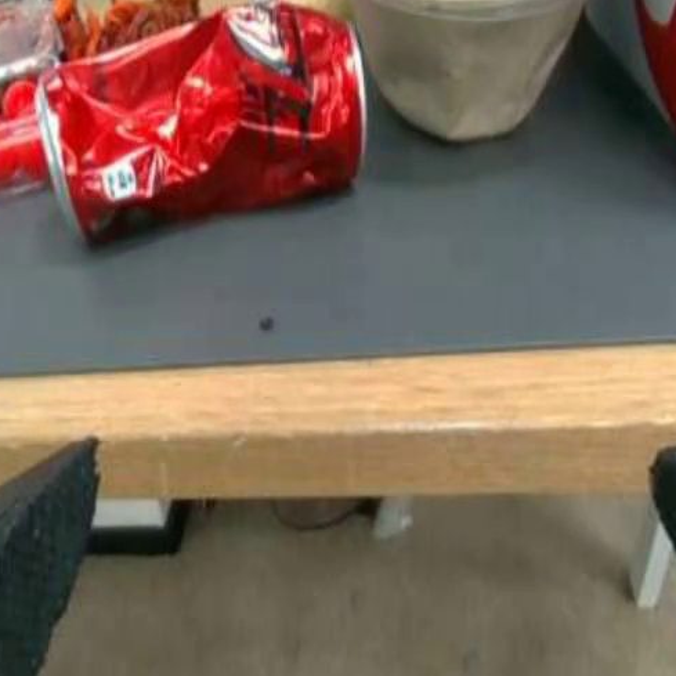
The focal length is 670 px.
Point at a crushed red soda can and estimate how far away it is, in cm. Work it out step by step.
Pixel: (228, 114)
Edges: (46, 150), (362, 81)
Span in pixels = √((362 - 46)² + (150 - 81)²) = 323 px
Physical span ≈ 13.4 cm
Distance from the camera = focal length · physical span / span in pixels = 670 · 13.4 / 323 = 27.8 cm
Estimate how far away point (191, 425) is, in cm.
22.0
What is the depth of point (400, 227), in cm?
28.8
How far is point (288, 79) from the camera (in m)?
0.288
